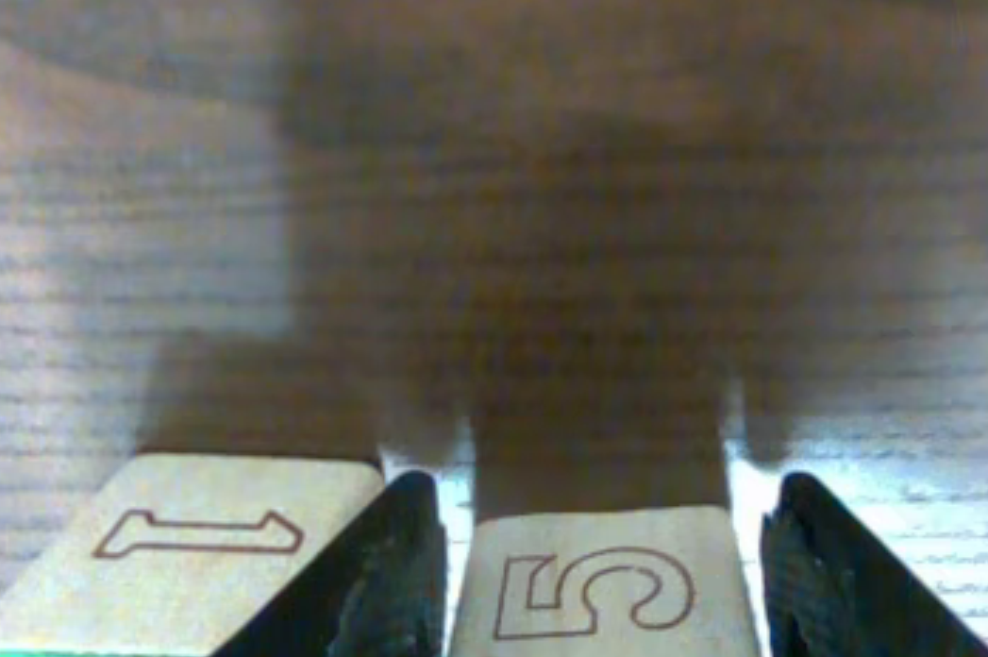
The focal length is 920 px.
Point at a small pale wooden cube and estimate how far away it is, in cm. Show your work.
Pixel: (604, 615)
Edge pixels: (462, 608), (748, 608)
Size in the image = 748 - 462 = 286 px
True size ≈ 2.7 cm
Distance = focal length · true size / size in the image = 920 · 2.7 / 286 = 8.7 cm
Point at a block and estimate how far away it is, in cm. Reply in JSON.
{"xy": [202, 528], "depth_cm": 9.1}
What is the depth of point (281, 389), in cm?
10.2
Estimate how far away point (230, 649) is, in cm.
6.3
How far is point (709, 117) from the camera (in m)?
0.09
